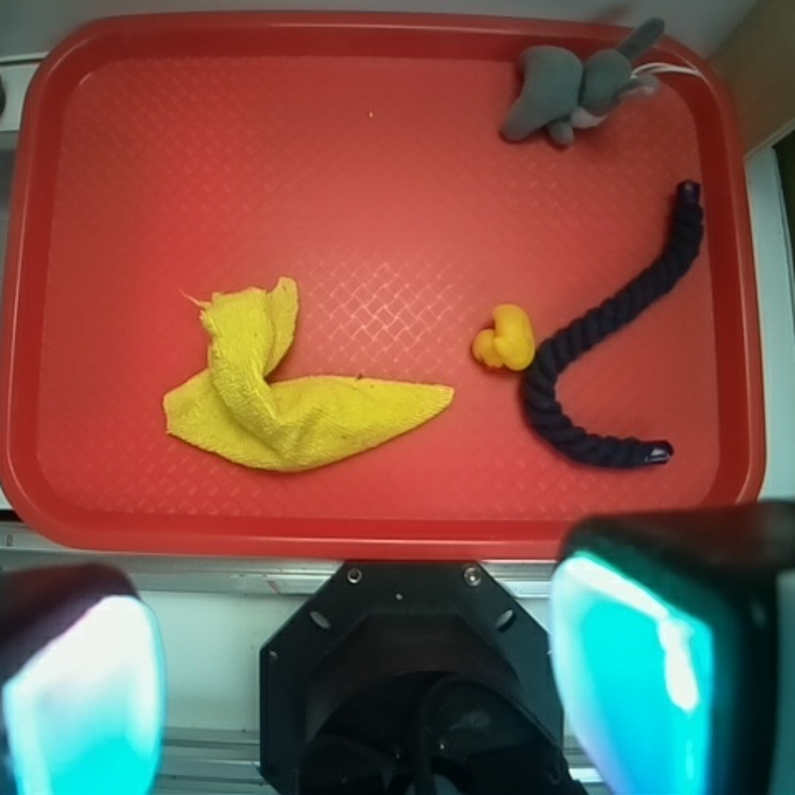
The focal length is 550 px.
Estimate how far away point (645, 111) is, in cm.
30.5
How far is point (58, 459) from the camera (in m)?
0.282
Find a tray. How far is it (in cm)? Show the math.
Position in the image: (388, 199)
Opposite edges: (4, 286), (754, 286)
Apparent span = 754 - 4 = 750 px
Real span ≈ 40.0 cm
Distance from the camera = focal length * real span / apparent span = 550 * 40.0 / 750 = 29.3 cm
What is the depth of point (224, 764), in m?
0.274
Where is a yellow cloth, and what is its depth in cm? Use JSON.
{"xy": [280, 398], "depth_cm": 25.8}
